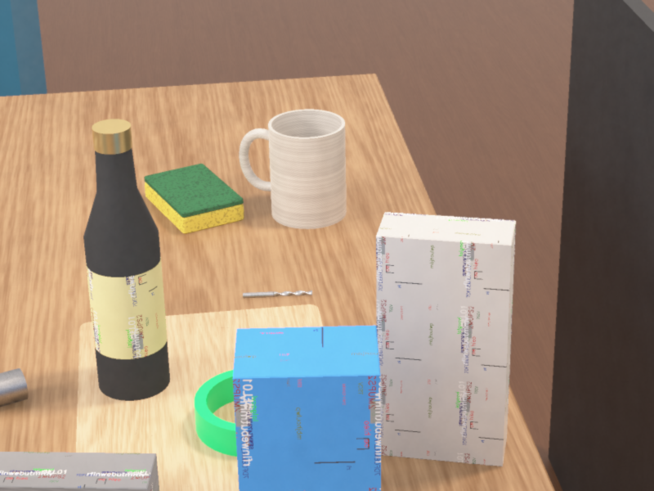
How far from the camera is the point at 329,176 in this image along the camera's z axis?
1506 millimetres

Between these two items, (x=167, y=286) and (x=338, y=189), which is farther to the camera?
(x=338, y=189)

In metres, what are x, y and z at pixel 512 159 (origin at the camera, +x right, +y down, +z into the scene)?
(0.391, -0.181, 3.201)

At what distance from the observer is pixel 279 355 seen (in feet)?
3.239

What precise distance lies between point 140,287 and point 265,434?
10.23 inches

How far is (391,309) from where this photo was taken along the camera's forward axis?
1.109 metres

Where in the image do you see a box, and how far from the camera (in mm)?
(445, 335), 1111 mm

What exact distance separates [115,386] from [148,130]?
57.9 cm

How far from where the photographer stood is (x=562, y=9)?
4.089 meters

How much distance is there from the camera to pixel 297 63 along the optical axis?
3.753m

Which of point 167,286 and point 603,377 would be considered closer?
point 167,286

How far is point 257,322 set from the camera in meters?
1.357

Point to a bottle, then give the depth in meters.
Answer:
[124, 274], 1.193 meters

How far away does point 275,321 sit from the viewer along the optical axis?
1.359 m

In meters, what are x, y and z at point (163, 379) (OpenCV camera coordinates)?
(-0.135, 0.111, 1.256)

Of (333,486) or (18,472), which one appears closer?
(333,486)

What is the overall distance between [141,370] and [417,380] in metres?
0.241

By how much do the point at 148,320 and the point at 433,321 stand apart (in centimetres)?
24.9

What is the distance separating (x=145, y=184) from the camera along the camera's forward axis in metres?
1.589
